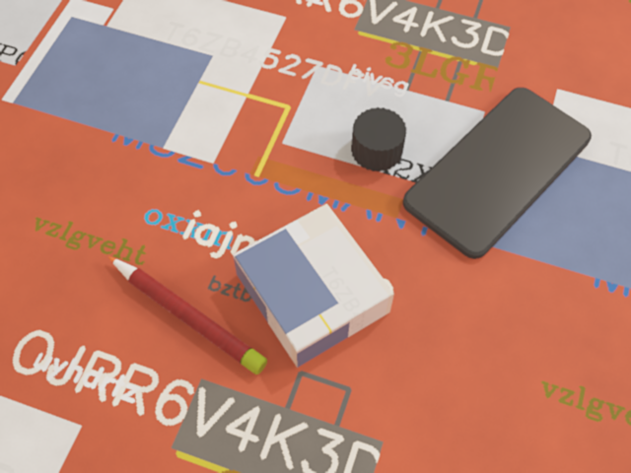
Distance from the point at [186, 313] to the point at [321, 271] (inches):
4
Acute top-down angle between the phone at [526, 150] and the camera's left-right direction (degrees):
47
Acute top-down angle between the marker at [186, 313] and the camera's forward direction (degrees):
55
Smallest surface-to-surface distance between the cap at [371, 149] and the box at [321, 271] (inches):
2
